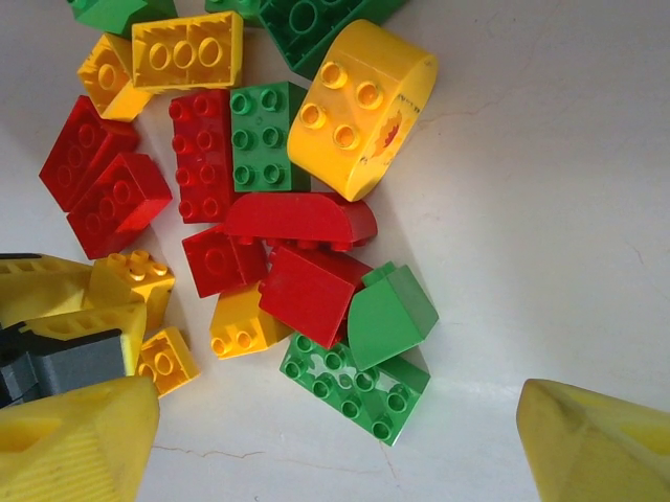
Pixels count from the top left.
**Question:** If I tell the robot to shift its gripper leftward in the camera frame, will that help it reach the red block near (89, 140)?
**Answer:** yes

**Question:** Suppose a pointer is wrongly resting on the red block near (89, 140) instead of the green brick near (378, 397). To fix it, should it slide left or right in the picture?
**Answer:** right

